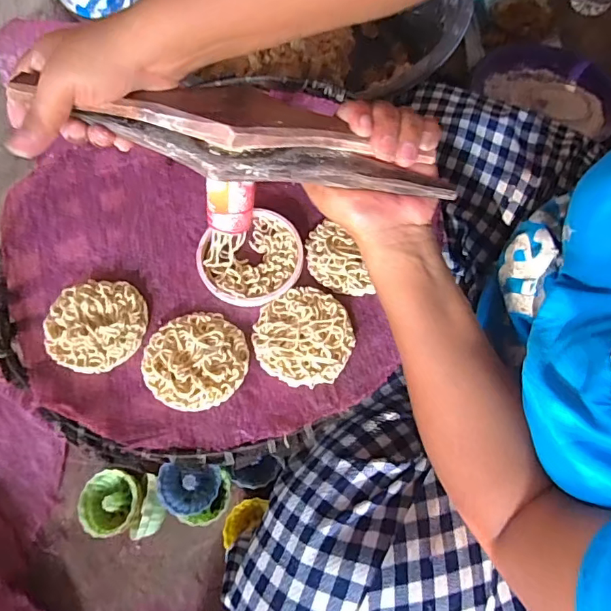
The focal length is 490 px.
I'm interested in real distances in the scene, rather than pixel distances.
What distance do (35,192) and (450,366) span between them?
0.38 metres

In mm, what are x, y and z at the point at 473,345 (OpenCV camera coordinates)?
(115, 26, 331)

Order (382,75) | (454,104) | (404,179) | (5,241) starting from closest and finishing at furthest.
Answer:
(404,179), (5,241), (454,104), (382,75)

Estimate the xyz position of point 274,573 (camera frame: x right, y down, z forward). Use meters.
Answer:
(-0.021, 0.192, 0.365)

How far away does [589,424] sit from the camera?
0.23 metres

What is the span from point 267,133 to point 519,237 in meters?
0.24

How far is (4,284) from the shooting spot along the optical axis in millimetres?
412

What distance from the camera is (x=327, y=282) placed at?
40.1 cm

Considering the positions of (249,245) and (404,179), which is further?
(249,245)

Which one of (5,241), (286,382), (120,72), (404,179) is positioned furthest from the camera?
(5,241)

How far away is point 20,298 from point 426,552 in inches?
14.66

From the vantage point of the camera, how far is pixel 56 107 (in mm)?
291

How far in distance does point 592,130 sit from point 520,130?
25.4 centimetres

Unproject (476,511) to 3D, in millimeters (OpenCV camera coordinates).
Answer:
(112, 133, 321)

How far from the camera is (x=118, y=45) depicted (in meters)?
0.28

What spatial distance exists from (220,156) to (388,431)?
25.6 cm

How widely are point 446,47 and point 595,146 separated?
0.20 meters

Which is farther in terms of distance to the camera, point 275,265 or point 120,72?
point 275,265

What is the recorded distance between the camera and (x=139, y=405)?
37.5cm

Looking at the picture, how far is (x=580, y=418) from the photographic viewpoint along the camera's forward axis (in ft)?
0.79

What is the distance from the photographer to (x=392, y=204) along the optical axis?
0.32 metres

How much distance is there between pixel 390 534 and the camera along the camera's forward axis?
14.14 inches

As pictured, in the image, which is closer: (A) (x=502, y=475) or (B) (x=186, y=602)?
(A) (x=502, y=475)
